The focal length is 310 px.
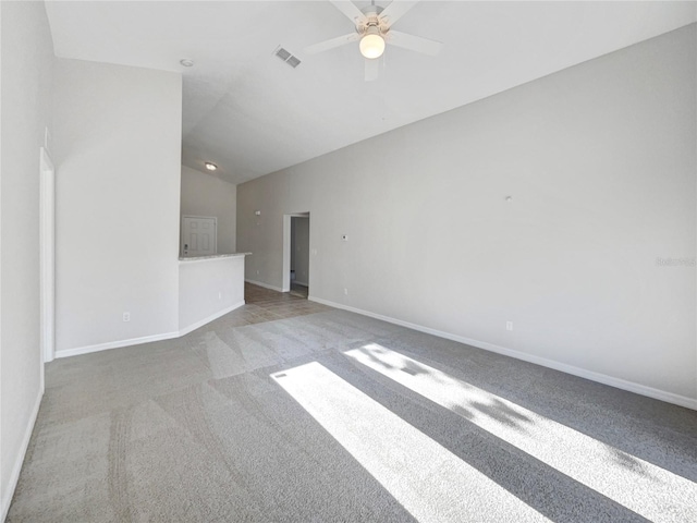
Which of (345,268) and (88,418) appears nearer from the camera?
(88,418)

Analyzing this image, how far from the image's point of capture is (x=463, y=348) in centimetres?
390

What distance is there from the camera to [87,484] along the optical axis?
165 centimetres

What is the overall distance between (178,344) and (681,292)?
5118 millimetres

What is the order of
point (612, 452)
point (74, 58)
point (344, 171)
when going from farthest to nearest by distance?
point (344, 171) > point (74, 58) > point (612, 452)

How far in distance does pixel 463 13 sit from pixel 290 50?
184cm

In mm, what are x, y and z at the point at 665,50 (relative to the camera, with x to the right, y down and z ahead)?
(2708, -1797, 2645)

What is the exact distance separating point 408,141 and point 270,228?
4609 mm

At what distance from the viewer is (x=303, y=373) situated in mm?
3068

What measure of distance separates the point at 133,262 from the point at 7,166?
240 centimetres

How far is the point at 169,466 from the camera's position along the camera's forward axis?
1790 mm

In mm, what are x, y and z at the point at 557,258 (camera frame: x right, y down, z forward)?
(2211, -29, 3287)

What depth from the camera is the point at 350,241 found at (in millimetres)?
5891

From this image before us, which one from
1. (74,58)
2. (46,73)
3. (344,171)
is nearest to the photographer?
(46,73)

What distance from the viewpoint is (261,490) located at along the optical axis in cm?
163

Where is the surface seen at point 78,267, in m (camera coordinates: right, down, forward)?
(-3.01, 0.07, 3.46)

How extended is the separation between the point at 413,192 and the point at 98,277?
13.9ft

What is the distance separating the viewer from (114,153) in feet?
11.8

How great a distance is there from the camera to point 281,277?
7.86m

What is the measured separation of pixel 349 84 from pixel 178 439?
13.3 ft

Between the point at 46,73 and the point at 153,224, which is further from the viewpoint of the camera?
the point at 153,224

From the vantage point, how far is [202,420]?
7.41 feet

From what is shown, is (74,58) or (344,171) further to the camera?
(344,171)
